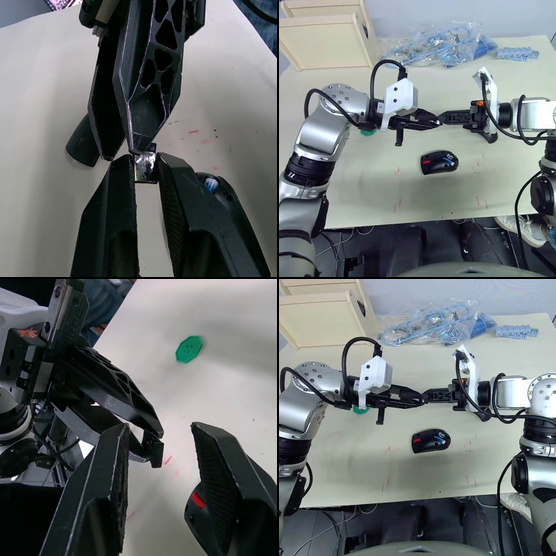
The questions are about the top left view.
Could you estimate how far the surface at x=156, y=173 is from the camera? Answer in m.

0.096 meters, roughly.

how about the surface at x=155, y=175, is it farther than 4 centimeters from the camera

yes

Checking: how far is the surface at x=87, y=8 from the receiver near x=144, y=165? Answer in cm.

Just about 7.7 centimeters.

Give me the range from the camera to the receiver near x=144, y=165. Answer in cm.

That's 9.7 centimeters.

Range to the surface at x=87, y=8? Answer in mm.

102 millimeters from the camera.

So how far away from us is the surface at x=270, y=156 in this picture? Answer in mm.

241 millimeters, roughly.

